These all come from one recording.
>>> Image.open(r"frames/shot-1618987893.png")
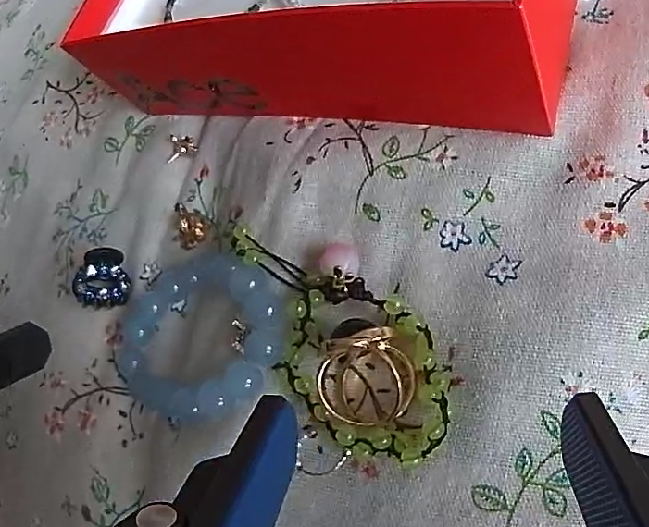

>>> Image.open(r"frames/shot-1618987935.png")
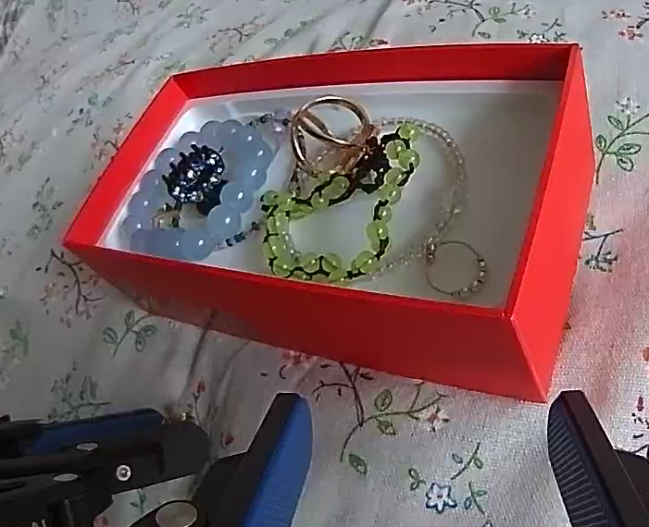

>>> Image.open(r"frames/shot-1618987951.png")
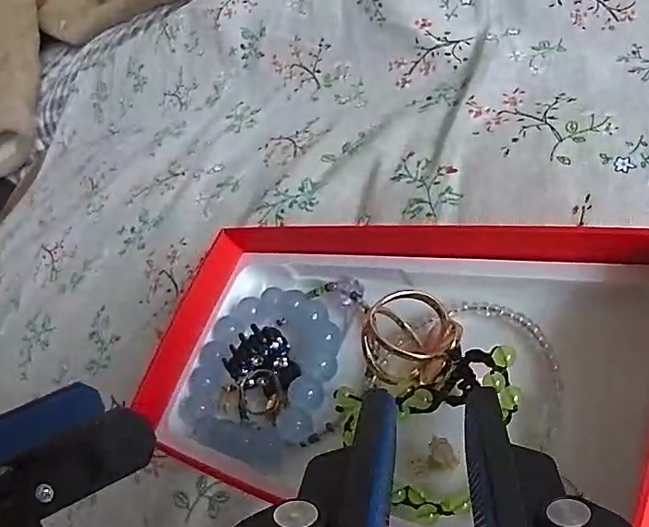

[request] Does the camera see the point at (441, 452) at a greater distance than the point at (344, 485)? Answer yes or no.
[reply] yes
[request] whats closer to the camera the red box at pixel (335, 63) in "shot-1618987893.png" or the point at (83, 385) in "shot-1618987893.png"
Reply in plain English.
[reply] Out of the red box at pixel (335, 63) in "shot-1618987893.png" and the point at (83, 385) in "shot-1618987893.png", closest to the camera is the red box at pixel (335, 63) in "shot-1618987893.png".
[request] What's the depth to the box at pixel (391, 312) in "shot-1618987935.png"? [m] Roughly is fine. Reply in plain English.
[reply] The box at pixel (391, 312) in "shot-1618987935.png" appears at a camera distance of 0.13 m.
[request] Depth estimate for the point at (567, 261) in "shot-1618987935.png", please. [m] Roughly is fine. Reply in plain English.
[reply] The estimated depth of the point at (567, 261) in "shot-1618987935.png" from the camera is 0.16 m.
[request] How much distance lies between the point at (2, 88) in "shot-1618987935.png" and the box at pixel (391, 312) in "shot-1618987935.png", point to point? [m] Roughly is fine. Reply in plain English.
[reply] The distance of the point at (2, 88) in "shot-1618987935.png" from the box at pixel (391, 312) in "shot-1618987935.png" is about 0.58 m.
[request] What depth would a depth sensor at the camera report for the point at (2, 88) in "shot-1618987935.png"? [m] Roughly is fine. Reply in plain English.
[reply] The point at (2, 88) in "shot-1618987935.png" appears at a camera distance of 0.53 m.
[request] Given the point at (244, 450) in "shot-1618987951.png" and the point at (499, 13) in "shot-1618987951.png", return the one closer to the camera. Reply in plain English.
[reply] Between the point at (244, 450) in "shot-1618987951.png" and the point at (499, 13) in "shot-1618987951.png", the lens is nearest to the point at (244, 450) in "shot-1618987951.png".
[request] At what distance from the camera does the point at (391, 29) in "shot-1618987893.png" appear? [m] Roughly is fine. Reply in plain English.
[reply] In camera coordinates, the point at (391, 29) in "shot-1618987893.png" has a depth of 0.13 m.
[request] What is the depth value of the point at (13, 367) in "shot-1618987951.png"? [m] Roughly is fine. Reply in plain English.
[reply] Relative to the camera, the point at (13, 367) in "shot-1618987951.png" sits at a depth of 0.37 m.
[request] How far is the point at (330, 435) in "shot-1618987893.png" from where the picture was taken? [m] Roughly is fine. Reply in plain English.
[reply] Seen from the camera, the point at (330, 435) in "shot-1618987893.png" lies at a depth of 0.16 m.
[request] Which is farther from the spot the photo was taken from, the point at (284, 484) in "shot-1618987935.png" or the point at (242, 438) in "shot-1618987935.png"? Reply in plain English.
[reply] Depth comparison of the point at (284, 484) in "shot-1618987935.png" and the point at (242, 438) in "shot-1618987935.png": the farther is the point at (242, 438) in "shot-1618987935.png".
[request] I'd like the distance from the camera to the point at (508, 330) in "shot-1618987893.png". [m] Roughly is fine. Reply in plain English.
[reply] Measured from the camera, the point at (508, 330) in "shot-1618987893.png" is 0.15 m away.
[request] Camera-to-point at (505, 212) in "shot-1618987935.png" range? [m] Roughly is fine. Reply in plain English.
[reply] Along the camera's viewing axis, the point at (505, 212) in "shot-1618987935.png" is 0.15 m out.
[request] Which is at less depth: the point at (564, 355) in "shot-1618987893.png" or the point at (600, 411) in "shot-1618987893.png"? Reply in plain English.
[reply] Checking the point at (564, 355) in "shot-1618987893.png" against the point at (600, 411) in "shot-1618987893.png", the one with less depth is the point at (600, 411) in "shot-1618987893.png".
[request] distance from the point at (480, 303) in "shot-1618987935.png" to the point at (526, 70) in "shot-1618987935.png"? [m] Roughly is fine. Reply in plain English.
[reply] Straight-line distance, the point at (480, 303) in "shot-1618987935.png" to the point at (526, 70) in "shot-1618987935.png": 0.08 m.
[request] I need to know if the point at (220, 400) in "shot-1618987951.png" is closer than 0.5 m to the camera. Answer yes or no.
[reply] yes
